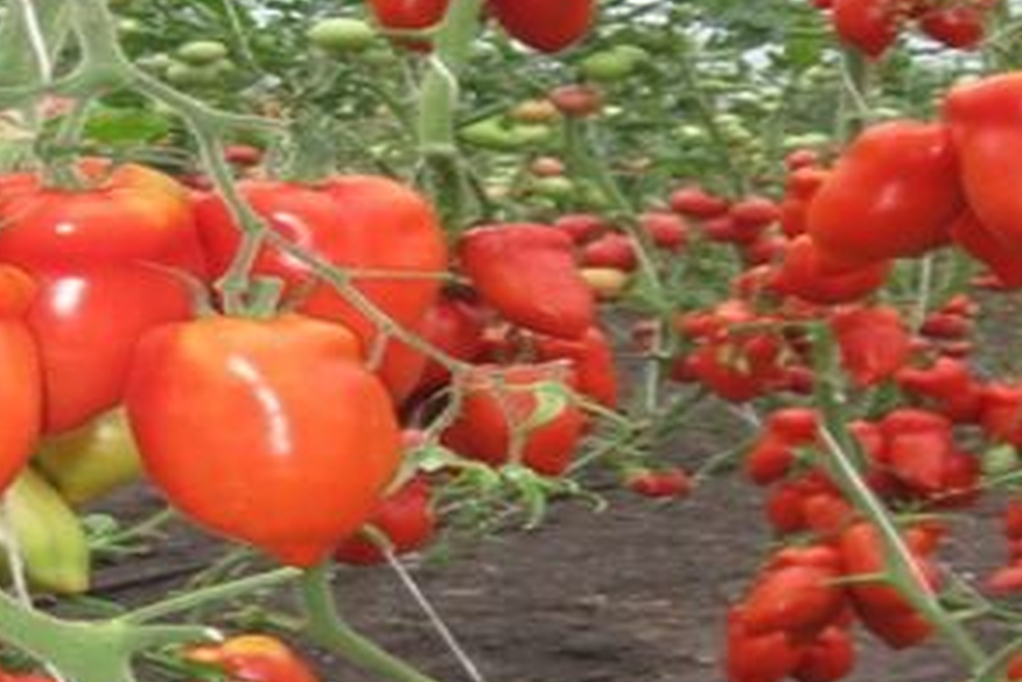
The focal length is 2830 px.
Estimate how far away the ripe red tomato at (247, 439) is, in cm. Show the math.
Opposite edges: (130, 429), (402, 429)
True span ≈ 8.3 cm
Span in pixels = 402 − 130 = 272 px
Depth = focal length × true span / span in pixels = 2830 × 8.3 / 272 = 86.4 cm
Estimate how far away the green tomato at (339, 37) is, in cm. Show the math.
Opposite edges: (308, 37), (378, 33)
True span ≈ 6.6 cm
Span in pixels = √((378 − 308)² + (37 − 33)²) = 70 px
Depth = focal length × true span / span in pixels = 2830 × 6.6 / 70 = 266.8 cm
